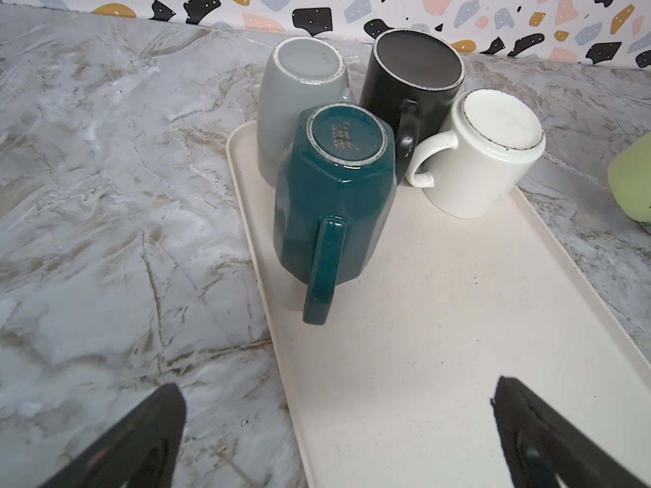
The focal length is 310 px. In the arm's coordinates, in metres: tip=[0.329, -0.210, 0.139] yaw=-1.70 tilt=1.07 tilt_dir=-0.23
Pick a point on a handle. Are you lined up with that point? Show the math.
Handle: at (333, 228)
Spot straight below the gripper: (308, 424)
Offset right in the image ≈ 0.002 m
Offset up in the image ≈ 0.084 m
Image right, in the arm's axes = (cos(yaw), sin(yaw)) = (cos(-1.70), sin(-1.70)) = (-0.129, -0.992)
Image up, in the arm's axes = (-sin(yaw), cos(yaw)) = (0.992, -0.129)
Move = offset right * image right + offset up * image up = 0.002 * (-0.129, -0.992) + 0.084 * (0.992, -0.129) = (0.083, -0.013) m
Goal = tip + move = (0.329, -0.210) + (0.083, -0.013) = (0.412, -0.223) m
Length of the move = sqrt(0.083^2 + (-0.013)^2) = 0.084 m
Lined up (within 0.02 m)? 0.084 >= 0.02, so no
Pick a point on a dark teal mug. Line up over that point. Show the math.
Dark teal mug: at (335, 183)
Spot straight below the gripper: (308, 424)
Offset right in the image ≈ 0.001 m
Offset up in the image ≈ 0.096 m
Image right, in the arm's axes = (cos(yaw), sin(yaw)) = (cos(-1.70), sin(-1.70)) = (-0.129, -0.992)
Image up, in the arm's axes = (-sin(yaw), cos(yaw)) = (0.992, -0.129)
Move = offset right * image right + offset up * image up = 0.001 * (-0.129, -0.992) + 0.096 * (0.992, -0.129) = (0.095, -0.013) m
Goal = tip + move = (0.329, -0.210) + (0.095, -0.013) = (0.424, -0.223) m
Length of the move = sqrt(0.095^2 + (-0.013)^2) = 0.096 m
Lined up before moving (within 0.02 m)? 0.096 >= 0.02, so no
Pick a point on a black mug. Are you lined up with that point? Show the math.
Black mug: at (417, 69)
Spot straight below the gripper: (308, 424)
Offset right in the image ≈ 0.065 m
Offset up in the image ≈ 0.216 m
Image right, in the arm's axes = (cos(yaw), sin(yaw)) = (cos(-1.70), sin(-1.70)) = (-0.129, -0.992)
Image up, in the arm's axes = (-sin(yaw), cos(yaw)) = (0.992, -0.129)
Move = offset right * image right + offset up * image up = 0.065 * (-0.129, -0.992) + 0.216 * (0.992, -0.129) = (0.206, -0.092) m
Goal = tip + move = (0.329, -0.210) + (0.206, -0.092) = (0.535, -0.302) m
Length of the move = sqrt(0.206^2 + (-0.092)^2) = 0.226 m
Lined up (within 0.02 m)? 0.226 >= 0.02, so no
